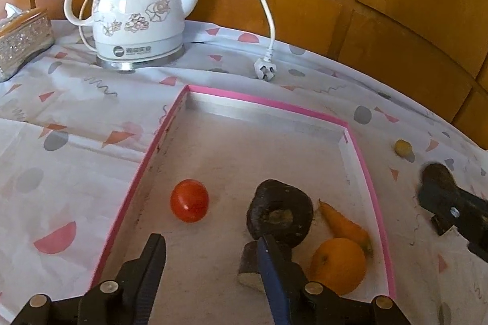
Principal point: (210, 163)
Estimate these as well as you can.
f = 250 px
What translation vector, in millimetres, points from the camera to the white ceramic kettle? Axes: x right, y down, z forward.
(-89, -220, 264)

